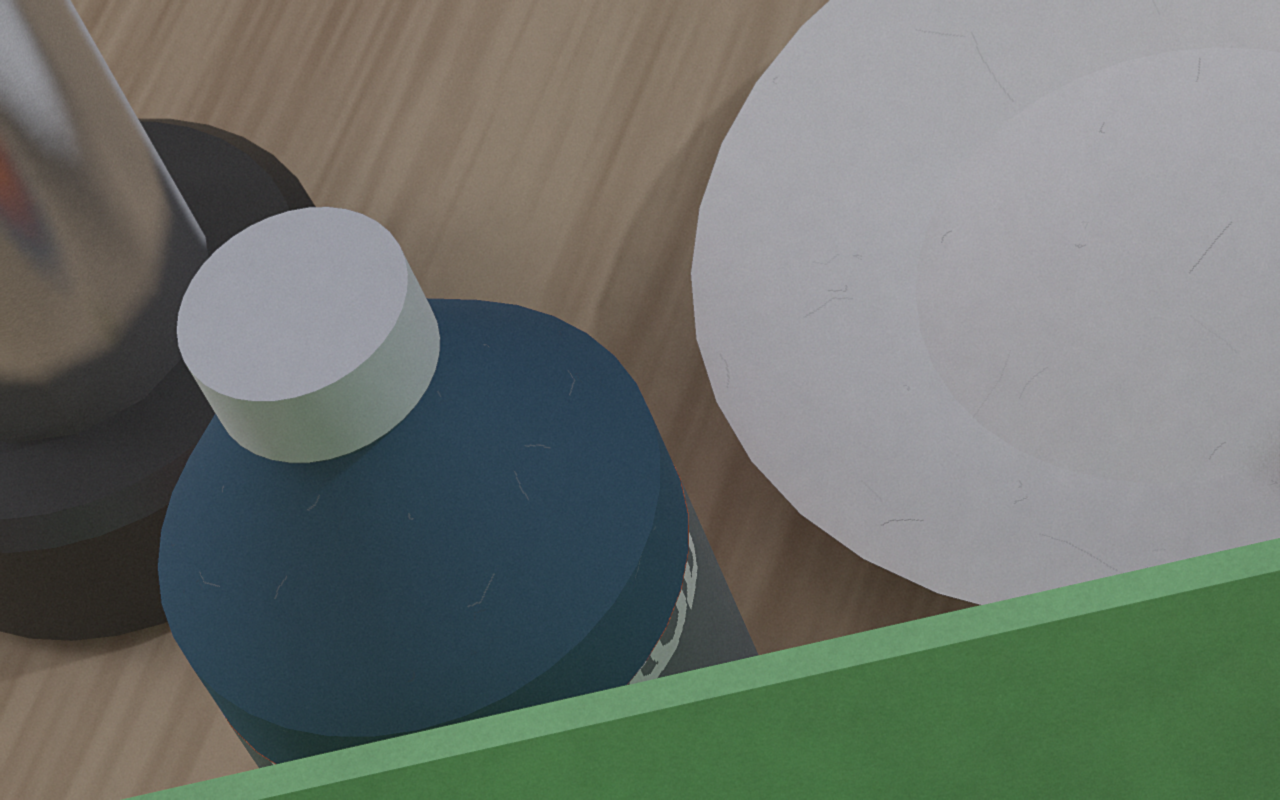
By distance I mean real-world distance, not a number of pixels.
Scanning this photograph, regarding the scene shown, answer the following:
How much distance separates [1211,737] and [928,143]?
0.197m

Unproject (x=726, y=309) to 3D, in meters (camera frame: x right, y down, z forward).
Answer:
(0.014, -0.015, 0.599)

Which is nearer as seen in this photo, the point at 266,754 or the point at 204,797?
the point at 204,797

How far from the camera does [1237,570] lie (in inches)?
16.53

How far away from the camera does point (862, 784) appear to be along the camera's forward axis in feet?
1.466

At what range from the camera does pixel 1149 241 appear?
600 millimetres

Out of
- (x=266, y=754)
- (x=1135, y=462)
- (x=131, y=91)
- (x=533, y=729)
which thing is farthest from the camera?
(x=131, y=91)

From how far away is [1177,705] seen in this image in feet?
1.441

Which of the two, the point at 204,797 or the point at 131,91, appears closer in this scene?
the point at 204,797

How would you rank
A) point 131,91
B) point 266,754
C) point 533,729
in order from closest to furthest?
1. point 533,729
2. point 266,754
3. point 131,91

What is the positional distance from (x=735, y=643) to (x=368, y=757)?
8.1 centimetres

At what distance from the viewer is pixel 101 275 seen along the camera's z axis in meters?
0.577

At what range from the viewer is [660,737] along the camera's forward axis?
0.434 meters

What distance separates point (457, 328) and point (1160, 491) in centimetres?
15.1

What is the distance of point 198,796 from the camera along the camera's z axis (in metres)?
0.440

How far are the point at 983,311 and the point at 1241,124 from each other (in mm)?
56

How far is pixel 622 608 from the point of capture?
0.463 m

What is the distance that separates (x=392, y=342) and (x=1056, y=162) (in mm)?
208

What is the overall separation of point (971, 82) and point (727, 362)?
0.243 feet

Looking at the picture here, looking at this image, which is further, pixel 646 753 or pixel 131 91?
pixel 131 91

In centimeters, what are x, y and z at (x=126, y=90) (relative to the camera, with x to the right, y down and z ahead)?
(-9.9, -5.9, 69.2)

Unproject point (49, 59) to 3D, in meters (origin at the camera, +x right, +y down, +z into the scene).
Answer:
(-0.090, -0.052, 0.552)

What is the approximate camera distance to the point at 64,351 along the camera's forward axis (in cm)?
58.2
